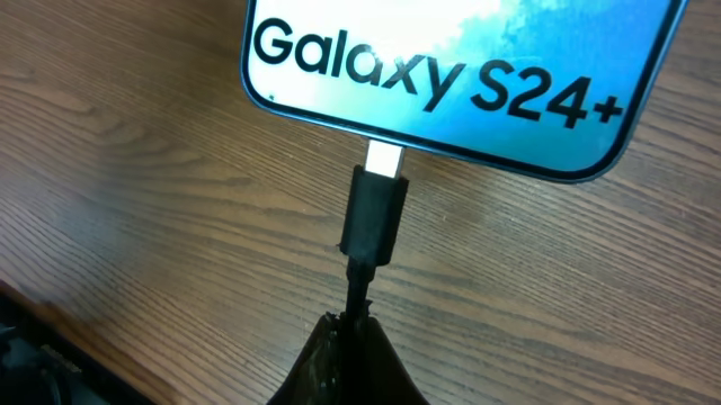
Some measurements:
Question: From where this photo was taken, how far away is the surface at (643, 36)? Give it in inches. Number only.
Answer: 2.3

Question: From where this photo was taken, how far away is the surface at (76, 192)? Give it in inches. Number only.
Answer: 13.2

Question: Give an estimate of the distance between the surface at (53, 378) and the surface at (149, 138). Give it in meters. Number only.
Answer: 0.206

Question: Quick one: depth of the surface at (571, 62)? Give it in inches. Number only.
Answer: 2.4

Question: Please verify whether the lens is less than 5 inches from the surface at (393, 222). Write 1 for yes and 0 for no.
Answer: 1

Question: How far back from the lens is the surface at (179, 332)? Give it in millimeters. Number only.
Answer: 297

